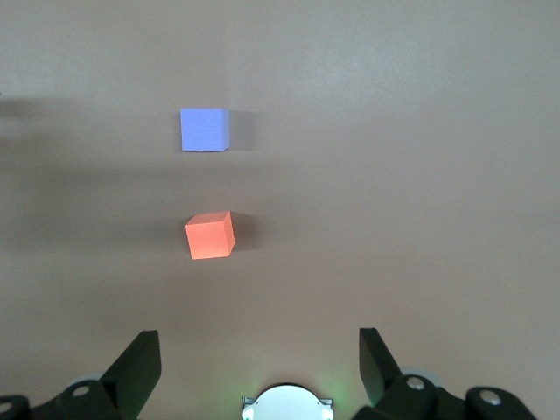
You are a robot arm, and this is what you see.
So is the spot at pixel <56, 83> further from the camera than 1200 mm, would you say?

No.

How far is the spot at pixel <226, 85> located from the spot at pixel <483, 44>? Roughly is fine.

About 402 mm.

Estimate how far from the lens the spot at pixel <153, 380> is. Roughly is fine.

About 144 mm.

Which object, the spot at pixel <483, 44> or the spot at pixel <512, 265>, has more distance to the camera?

The spot at pixel <512, 265>.

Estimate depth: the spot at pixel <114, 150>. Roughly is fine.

About 576 mm.

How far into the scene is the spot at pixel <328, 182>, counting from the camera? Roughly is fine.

About 583 mm.

